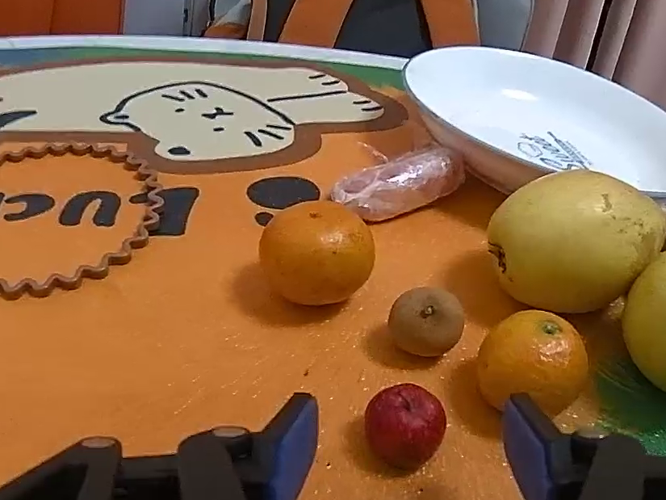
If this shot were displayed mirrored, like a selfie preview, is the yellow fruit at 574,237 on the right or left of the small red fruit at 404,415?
Left.
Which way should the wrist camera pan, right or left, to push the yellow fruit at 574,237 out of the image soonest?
Left.
